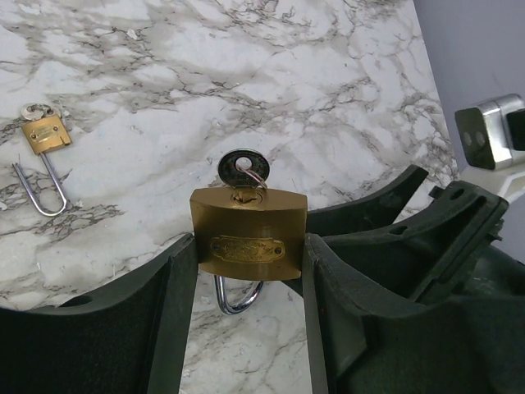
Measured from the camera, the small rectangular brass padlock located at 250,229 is 130 mm away.
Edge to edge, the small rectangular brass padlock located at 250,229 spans 49 mm.
